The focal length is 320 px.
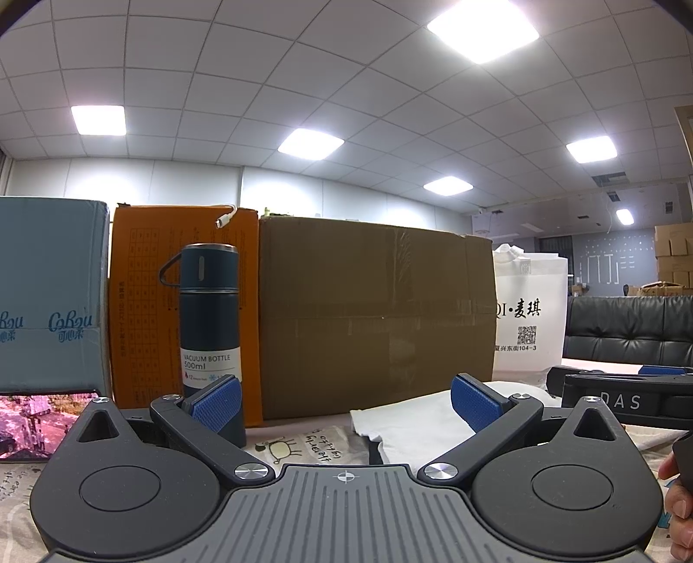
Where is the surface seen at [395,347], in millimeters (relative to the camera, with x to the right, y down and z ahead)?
(71, 77, 486)

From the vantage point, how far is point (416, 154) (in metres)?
3.616

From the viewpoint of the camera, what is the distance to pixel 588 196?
3985 mm

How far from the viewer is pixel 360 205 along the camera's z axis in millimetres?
4790

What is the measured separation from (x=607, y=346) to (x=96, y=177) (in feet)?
16.142

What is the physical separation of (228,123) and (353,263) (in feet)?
10.250

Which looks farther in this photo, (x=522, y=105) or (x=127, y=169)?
(x=127, y=169)

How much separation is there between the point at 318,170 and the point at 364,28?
2.673 meters

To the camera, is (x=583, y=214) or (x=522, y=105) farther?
(x=583, y=214)

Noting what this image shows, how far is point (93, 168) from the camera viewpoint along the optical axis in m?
2.788

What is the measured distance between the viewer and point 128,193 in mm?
3078

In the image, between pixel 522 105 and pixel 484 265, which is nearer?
pixel 484 265

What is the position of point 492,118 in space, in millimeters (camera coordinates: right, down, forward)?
(1411, -1754, 2596)

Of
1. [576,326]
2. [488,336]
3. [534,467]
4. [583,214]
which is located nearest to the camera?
[534,467]

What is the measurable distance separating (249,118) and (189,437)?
10.986 feet

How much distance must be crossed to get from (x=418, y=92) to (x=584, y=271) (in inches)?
216.68

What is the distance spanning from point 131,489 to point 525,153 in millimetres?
4220

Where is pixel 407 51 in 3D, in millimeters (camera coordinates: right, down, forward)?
(418, -1756, 1793)

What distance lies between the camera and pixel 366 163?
3.961m

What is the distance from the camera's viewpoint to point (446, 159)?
3669 millimetres

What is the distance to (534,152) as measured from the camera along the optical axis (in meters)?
3.125

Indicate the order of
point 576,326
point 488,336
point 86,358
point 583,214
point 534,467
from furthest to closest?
point 583,214
point 576,326
point 488,336
point 86,358
point 534,467

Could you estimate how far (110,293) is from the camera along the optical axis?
1.051 feet
